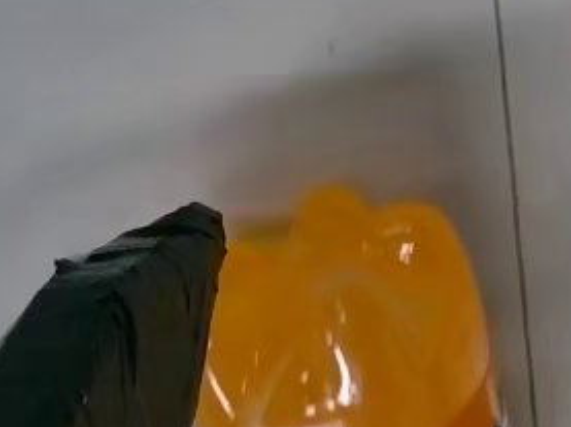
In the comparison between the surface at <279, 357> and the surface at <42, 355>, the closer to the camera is the surface at <42, 355>.
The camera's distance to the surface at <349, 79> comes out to 6.1 in.
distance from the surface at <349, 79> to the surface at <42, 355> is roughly 3.9 in
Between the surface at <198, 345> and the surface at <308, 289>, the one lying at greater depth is the surface at <308, 289>.
